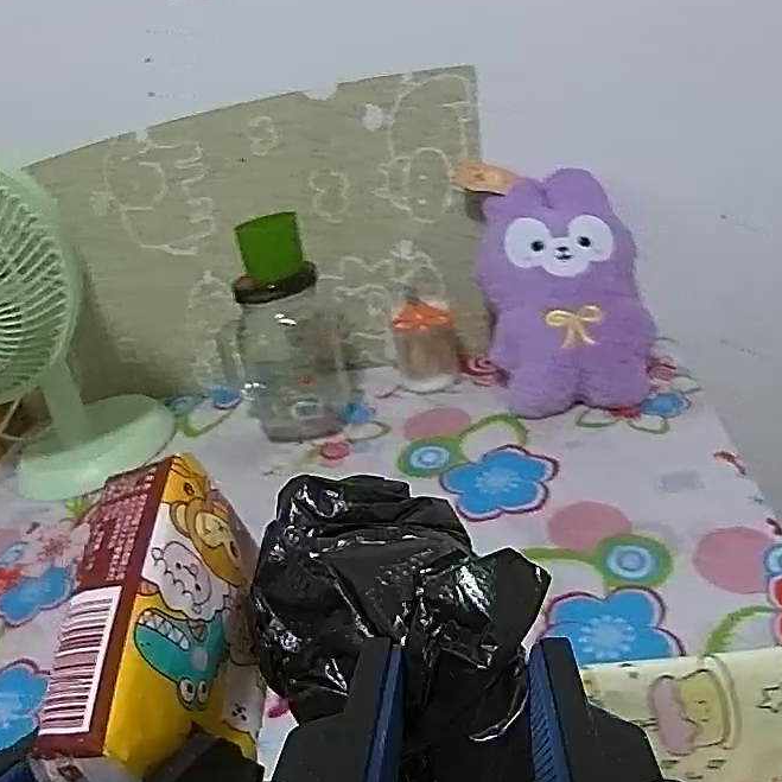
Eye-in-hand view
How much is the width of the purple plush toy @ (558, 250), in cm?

12.3

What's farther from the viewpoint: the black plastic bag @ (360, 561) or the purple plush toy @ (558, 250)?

purple plush toy

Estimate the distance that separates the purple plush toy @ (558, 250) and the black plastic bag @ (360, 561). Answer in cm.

49.6

